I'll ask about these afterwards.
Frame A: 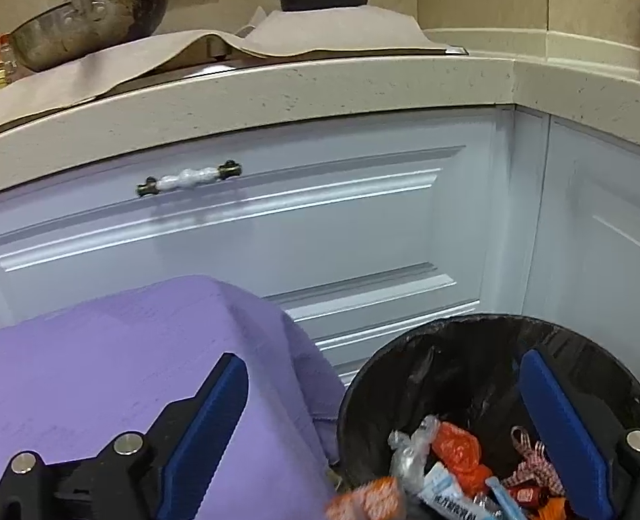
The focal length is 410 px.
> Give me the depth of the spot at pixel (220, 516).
about 7.0 inches
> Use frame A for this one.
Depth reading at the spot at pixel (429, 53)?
about 17.7 inches
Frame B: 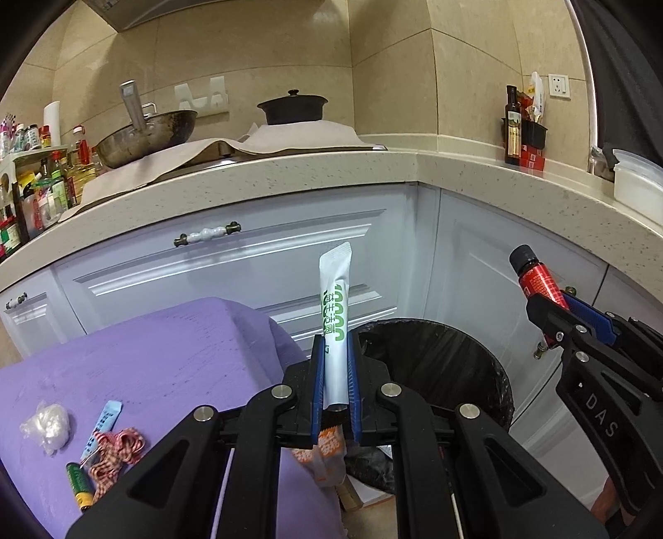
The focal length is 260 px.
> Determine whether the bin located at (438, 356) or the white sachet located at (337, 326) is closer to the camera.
the white sachet
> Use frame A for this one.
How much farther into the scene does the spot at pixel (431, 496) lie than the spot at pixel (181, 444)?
about 10.5 inches
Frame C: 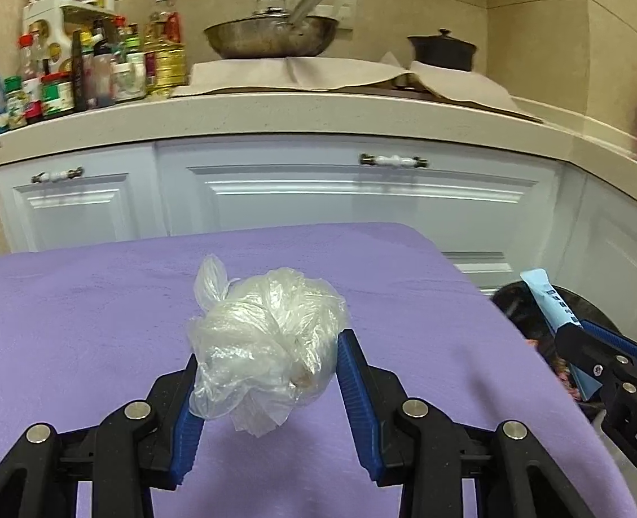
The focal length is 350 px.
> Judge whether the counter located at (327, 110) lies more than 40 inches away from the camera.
no
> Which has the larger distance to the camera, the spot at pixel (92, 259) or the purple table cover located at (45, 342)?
the spot at pixel (92, 259)
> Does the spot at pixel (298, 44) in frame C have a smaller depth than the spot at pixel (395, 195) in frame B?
no
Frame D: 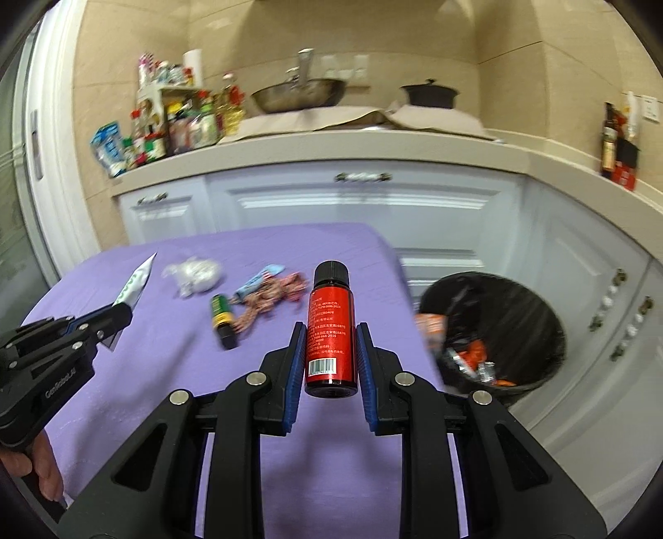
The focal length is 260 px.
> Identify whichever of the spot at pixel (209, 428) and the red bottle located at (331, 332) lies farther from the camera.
the red bottle located at (331, 332)
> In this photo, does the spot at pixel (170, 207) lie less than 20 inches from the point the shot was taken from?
no
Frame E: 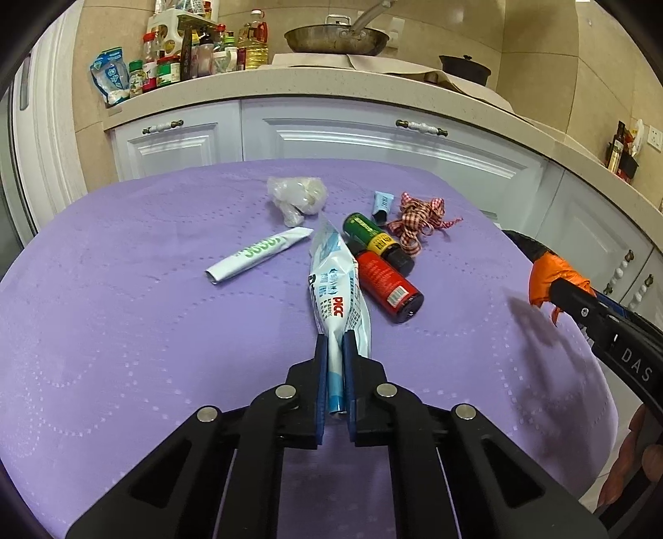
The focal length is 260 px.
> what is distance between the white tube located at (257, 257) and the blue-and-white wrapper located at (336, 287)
about 2.9 inches
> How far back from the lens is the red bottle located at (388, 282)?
about 6.3 inches
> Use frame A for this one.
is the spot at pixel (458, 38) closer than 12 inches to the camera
no
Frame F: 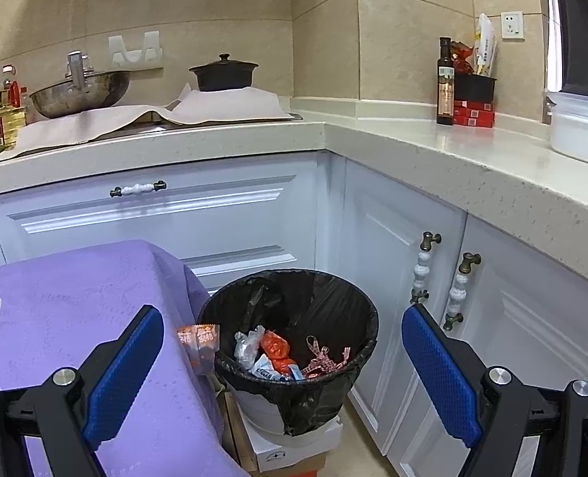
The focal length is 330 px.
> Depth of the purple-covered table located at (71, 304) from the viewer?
about 14.2 inches
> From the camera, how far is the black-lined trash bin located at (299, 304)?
about 23.9 inches
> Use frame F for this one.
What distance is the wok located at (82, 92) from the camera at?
about 24.6 inches
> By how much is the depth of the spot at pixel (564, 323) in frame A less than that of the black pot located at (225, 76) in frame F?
12.4 inches
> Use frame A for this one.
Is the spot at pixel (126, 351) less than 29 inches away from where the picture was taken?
yes
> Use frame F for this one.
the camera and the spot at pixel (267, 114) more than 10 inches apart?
yes
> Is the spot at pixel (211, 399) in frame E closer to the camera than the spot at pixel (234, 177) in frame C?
yes
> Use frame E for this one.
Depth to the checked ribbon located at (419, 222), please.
about 8.9 inches
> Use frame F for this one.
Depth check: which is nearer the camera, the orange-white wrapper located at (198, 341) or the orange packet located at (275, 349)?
the orange-white wrapper
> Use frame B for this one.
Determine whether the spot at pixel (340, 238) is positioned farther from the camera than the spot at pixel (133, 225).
yes
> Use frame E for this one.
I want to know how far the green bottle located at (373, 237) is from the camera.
about 7.8 inches
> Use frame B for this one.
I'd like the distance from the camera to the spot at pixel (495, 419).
about 9.4 inches
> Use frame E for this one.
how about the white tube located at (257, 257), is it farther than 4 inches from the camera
yes
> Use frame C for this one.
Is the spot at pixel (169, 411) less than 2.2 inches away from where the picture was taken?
no
